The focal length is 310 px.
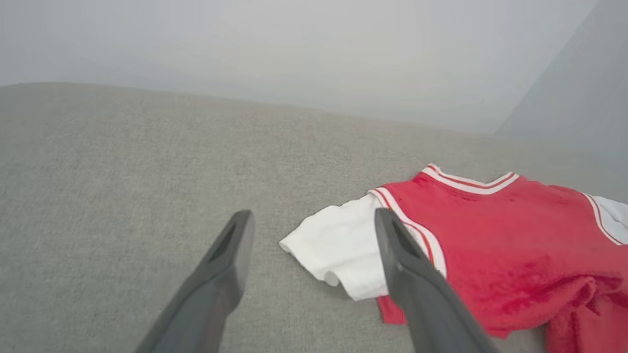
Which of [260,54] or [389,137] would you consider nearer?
[389,137]

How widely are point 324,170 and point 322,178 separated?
1.2 centimetres

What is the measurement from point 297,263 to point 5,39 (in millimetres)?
582

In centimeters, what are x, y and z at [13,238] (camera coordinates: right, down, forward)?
(-22.8, 4.8, 22.7)

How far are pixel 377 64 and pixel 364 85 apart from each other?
0.164 feet

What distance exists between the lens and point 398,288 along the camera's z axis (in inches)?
3.21

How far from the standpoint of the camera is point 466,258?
0.245 meters

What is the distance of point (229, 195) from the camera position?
0.281 metres

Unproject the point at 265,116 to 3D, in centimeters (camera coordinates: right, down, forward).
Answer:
(-5.9, -7.4, 37.3)

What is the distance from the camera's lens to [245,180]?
296 millimetres

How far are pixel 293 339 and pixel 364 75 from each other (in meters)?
0.525

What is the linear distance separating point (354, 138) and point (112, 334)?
291 millimetres

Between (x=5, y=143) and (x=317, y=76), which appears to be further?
(x=317, y=76)

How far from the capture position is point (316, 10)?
50.5 centimetres

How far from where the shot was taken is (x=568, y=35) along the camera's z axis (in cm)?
62.5

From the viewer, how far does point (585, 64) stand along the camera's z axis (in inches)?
26.95

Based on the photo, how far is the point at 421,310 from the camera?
0.228 feet

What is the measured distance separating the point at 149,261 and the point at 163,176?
0.085 metres

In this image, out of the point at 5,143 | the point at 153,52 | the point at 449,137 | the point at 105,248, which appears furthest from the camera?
the point at 153,52

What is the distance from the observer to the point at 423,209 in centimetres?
28.7

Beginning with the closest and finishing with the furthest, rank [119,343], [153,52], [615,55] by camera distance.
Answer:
[119,343] < [153,52] < [615,55]

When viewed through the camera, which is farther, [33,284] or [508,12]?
[508,12]

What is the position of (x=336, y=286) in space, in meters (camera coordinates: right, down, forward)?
(0.017, 0.086, 0.243)
